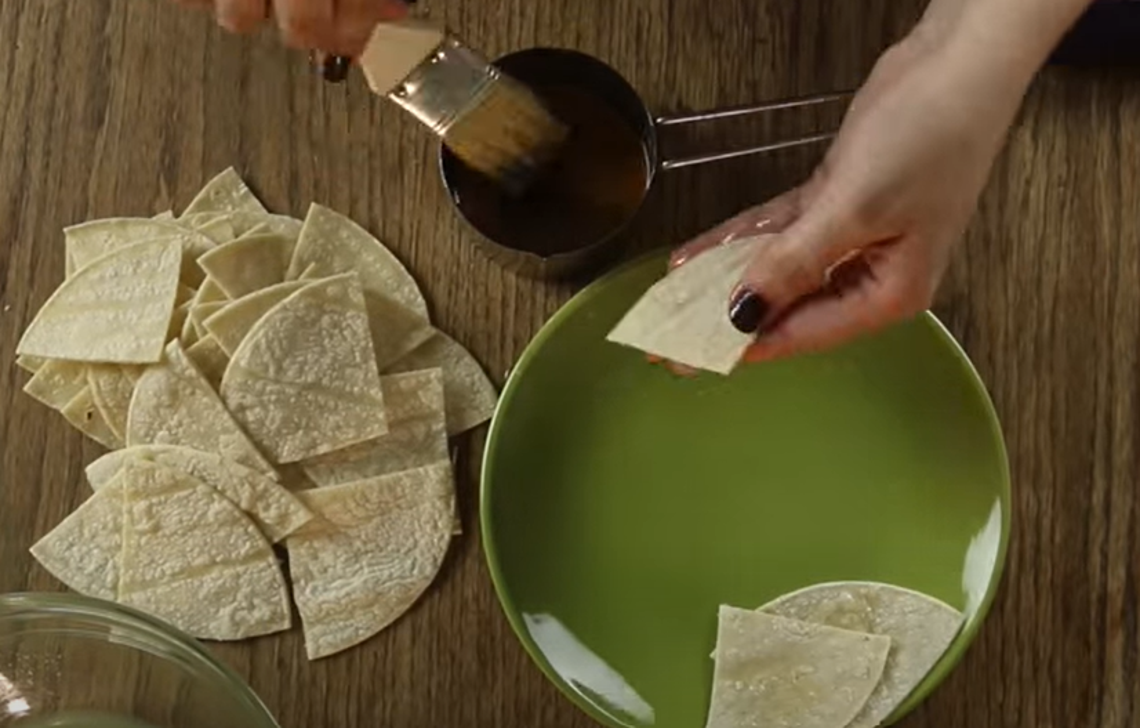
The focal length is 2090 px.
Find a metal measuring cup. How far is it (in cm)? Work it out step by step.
Position in the image: (638, 123)
Edges: (453, 206), (848, 93)
Span in pixels = √((848 - 453)² + (206 - 93)²) = 411 px
True span ≈ 17.5 cm
Distance = focal length · true span / span in pixels = 2090 · 17.5 / 411 = 89.0 cm
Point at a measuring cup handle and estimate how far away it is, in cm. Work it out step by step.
Position in the image: (750, 112)
Edges: (661, 162), (853, 94)
Span in pixels = √((853 - 661)² + (162 - 94)²) = 204 px
True span ≈ 8.8 cm
Distance = focal length · true span / span in pixels = 2090 · 8.8 / 204 = 90.2 cm
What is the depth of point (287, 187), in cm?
92.3
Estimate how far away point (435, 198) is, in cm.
92.2
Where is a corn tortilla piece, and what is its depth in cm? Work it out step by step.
Position in the image: (218, 478)
Edges: (102, 456), (309, 514)
Span in pixels = √((309 - 102)² + (514 - 456)²) = 215 px
True span ≈ 9.1 cm
Distance = focal length · true span / span in pixels = 2090 · 9.1 / 215 = 88.5 cm
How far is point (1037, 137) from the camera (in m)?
0.92
